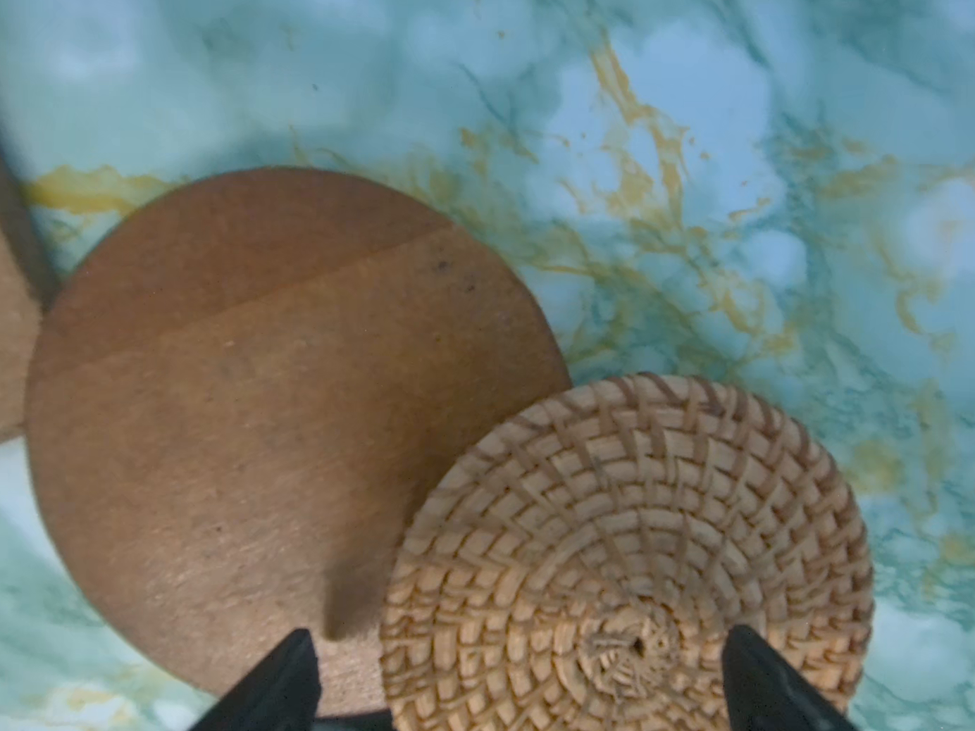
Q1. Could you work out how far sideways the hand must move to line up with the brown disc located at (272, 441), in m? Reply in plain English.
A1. Compared with the fingertips, the brown disc located at (272, 441) sits off to the side by 0.049 metres to the left.

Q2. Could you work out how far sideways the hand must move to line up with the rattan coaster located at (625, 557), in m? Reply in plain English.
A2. Compared with the fingertips, the rattan coaster located at (625, 557) sits off to the side by 0.023 metres to the right.

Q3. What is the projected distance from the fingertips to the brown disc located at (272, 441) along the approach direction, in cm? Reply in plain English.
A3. Measured along the approach axis, the fingertips are short of the brown disc located at (272, 441) by 1.9 centimetres.

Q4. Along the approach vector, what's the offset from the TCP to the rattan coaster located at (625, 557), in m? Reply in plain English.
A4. Ignoring sideways offset, the rattan coaster located at (625, 557) is ahead of the fingertips along the gripper's pointing direction by 0.009 metres.

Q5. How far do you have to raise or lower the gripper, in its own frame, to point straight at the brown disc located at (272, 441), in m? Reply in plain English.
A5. The TCP, moving up or down in the gripper frame to center on the brown disc located at (272, 441), needs to go 0.035 metres up.

